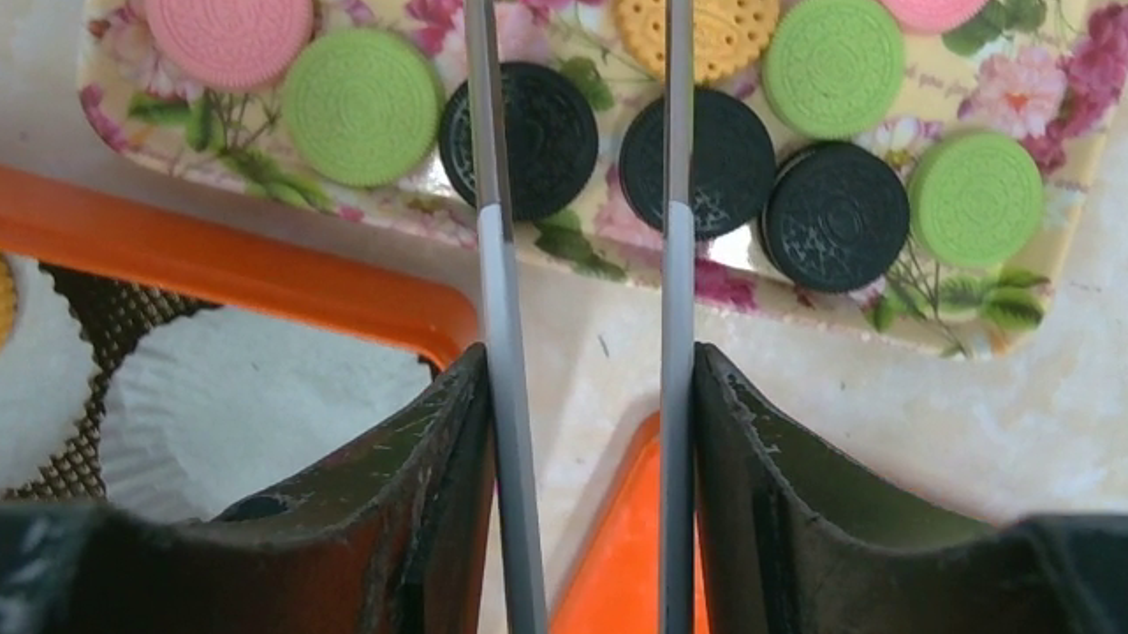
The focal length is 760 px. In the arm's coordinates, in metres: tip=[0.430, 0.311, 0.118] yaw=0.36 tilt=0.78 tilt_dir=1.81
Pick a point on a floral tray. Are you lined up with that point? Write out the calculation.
Floral tray: pixel (1104, 37)
Spot straight below the gripper: (568, 289)
Offset right in the image ≈ 0.171 m
Offset up in the image ≈ 0.081 m
Image right, in the arm's axes = (cos(yaw), sin(yaw)) = (cos(0.36), sin(0.36)) = (0.936, 0.352)
Image up, in the arm's axes = (-sin(yaw), cos(yaw)) = (-0.352, 0.936)
Move = offset right × image right + offset up × image up = 0.171 × (0.936, 0.352) + 0.081 × (-0.352, 0.936) = (0.132, 0.136) m
Target = tip + move = (0.430, 0.311) + (0.132, 0.136) = (0.562, 0.447) m
Length of the move = √(0.132² + 0.136²) = 0.190 m
Lined up (within 0.02 m)? 0.190 ≥ 0.02, so no
